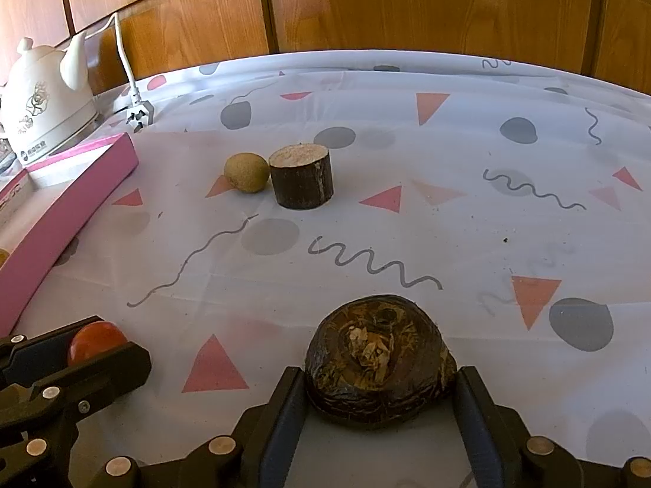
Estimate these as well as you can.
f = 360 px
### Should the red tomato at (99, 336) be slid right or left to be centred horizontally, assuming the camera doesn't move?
right

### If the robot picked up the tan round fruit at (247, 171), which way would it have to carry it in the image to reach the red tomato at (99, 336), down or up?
down

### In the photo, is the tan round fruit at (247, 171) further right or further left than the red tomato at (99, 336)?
right

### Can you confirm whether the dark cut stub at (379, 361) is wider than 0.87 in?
yes

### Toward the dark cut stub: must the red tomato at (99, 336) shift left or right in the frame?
right

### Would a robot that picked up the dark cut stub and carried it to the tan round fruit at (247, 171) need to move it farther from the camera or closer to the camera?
farther

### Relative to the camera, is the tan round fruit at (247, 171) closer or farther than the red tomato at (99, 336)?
farther

